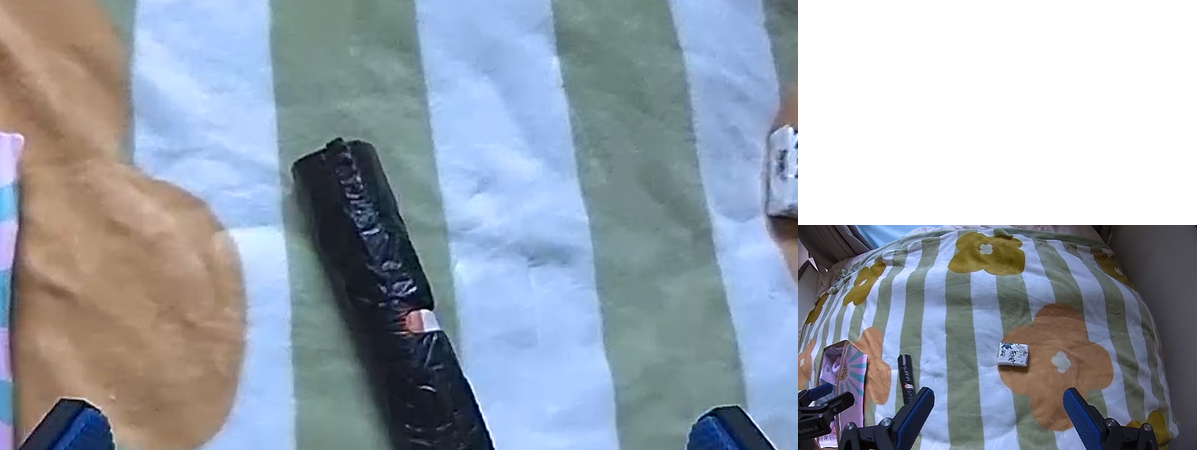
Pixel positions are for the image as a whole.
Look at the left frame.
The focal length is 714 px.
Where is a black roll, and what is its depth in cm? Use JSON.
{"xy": [392, 312], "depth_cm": 26.9}
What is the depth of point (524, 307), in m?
0.303
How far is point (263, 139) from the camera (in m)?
0.306
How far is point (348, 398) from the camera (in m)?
0.280
